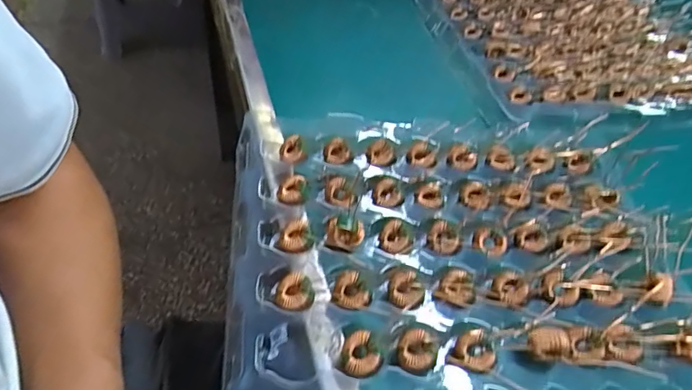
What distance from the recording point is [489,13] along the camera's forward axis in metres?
0.53

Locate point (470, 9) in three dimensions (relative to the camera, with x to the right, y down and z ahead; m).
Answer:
(0.139, -0.208, 0.531)

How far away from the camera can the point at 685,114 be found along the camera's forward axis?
43.4cm

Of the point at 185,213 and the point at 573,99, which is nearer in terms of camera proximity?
the point at 573,99

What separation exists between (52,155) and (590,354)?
343mm

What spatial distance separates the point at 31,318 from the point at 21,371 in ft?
0.10

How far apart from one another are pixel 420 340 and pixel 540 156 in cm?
18.7

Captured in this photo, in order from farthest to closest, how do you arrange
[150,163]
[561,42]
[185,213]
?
1. [150,163]
2. [185,213]
3. [561,42]

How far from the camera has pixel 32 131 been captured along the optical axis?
0.27 m

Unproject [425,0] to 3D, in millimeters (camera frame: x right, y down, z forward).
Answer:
(91, -225, 547)

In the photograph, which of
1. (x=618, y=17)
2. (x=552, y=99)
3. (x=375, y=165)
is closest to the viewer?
(x=375, y=165)

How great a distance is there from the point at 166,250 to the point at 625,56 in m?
0.98

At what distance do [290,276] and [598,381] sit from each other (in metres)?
0.18

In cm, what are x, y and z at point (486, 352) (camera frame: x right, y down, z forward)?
(7.5, 8.4, 25.0)

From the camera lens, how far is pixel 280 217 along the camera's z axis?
0.973 ft

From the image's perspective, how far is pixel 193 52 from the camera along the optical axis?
161.2 centimetres

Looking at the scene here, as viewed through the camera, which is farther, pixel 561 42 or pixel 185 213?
pixel 185 213

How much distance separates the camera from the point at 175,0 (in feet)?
5.06

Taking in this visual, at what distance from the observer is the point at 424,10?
55.1 cm

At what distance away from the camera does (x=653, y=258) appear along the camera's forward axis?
315mm

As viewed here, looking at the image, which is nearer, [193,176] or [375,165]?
[375,165]

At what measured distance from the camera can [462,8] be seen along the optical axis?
520mm

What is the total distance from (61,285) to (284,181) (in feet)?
0.50
